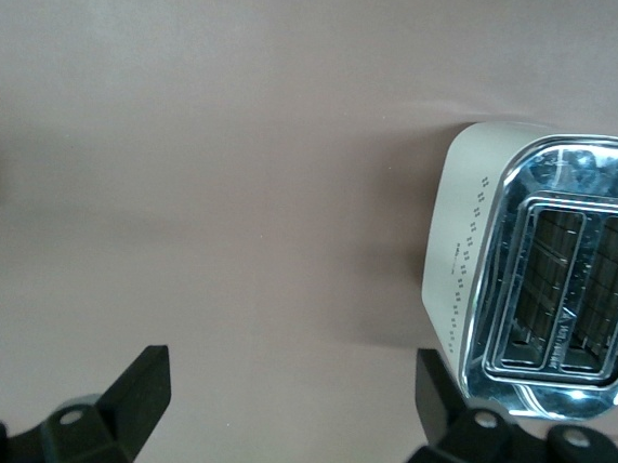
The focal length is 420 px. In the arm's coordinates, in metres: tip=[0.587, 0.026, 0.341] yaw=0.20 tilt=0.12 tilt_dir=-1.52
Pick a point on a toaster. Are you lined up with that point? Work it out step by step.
Toaster: at (549, 269)
Going straight down, the gripper lands at: (317, 188)
Offset right in the picture ≈ 0.193 m
Offset up in the picture ≈ -0.037 m
Picture right, in the arm's axes = (cos(yaw), sin(yaw)) = (cos(0.20), sin(0.20)) = (0.980, 0.199)
Picture up, in the arm's axes = (-sin(yaw), cos(yaw)) = (-0.199, 0.980)
Move = offset right × picture right + offset up × picture up = 0.193 × (0.980, 0.199) + (-0.037) × (-0.199, 0.980) = (0.197, 0.002) m
Target = tip + move = (0.587, 0.026) + (0.197, 0.002) = (0.784, 0.028) m
Distance to move = √(0.197² + 0.002²) = 0.197 m
Lined up (within 0.02 m)? 0.197 ≥ 0.02, so no
